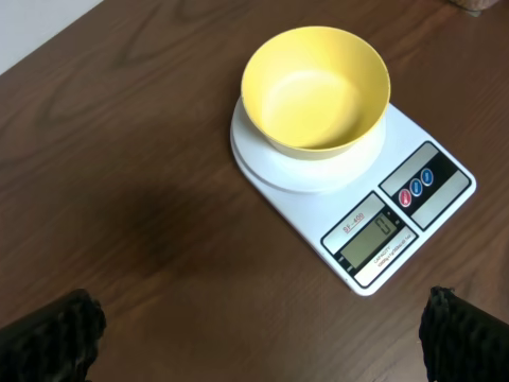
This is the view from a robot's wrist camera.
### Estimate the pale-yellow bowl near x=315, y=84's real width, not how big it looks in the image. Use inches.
4.6 in.

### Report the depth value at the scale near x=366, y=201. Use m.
0.304 m.

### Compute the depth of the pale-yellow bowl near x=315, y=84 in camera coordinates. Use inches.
12.8 in.

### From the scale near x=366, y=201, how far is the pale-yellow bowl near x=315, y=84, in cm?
11.9 cm.

